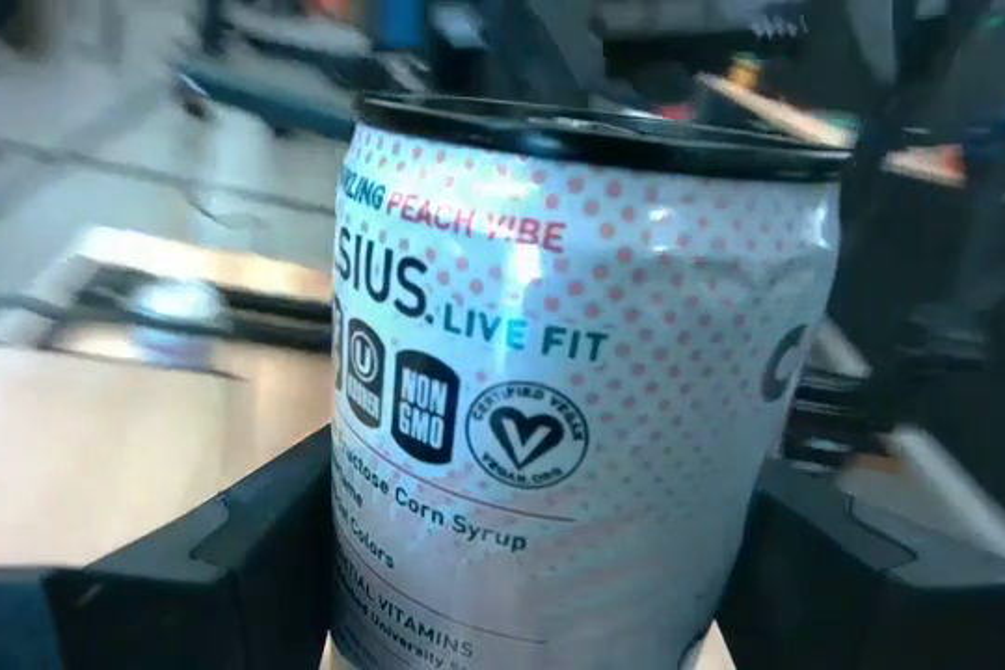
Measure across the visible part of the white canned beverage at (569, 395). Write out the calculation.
True size: about 5.3 cm
Endpoints: (336, 378), (785, 412)
Apparent size = sqrt((785 - 336)^2 + (412 - 378)^2) = 450 px
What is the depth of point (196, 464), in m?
0.319
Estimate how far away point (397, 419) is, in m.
0.066
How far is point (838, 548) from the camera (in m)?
0.064
